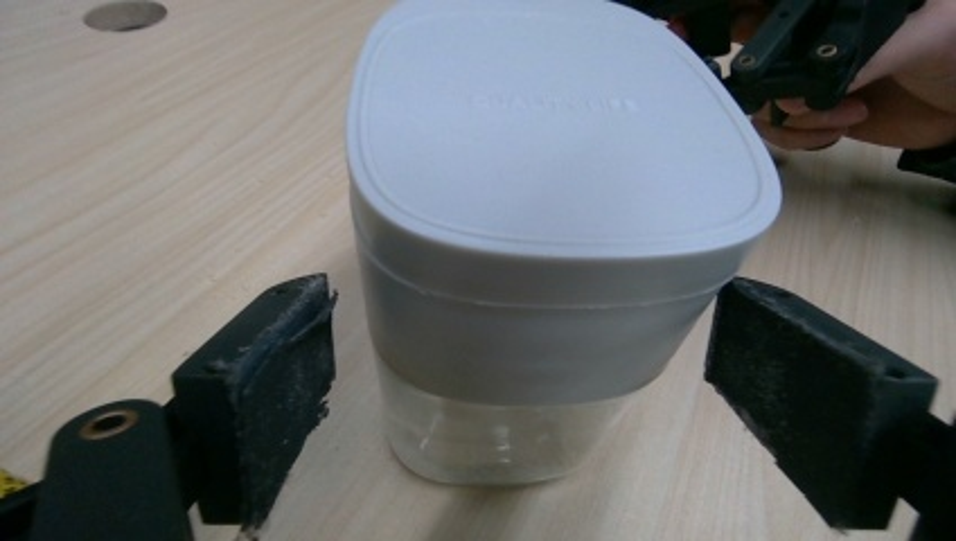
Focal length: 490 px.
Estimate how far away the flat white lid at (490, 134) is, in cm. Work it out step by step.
Real span ≈ 7.9 cm
Edges: (350, 146), (739, 114)
Span in pixels = sqrt((739 - 350)^2 + (146 - 114)^2) = 390 px
Distance = focal length * real span / span in pixels = 490 * 7.9 / 390 = 9.9 cm
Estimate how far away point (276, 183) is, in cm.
23.6
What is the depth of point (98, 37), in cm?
30.7
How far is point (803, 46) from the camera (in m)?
0.168
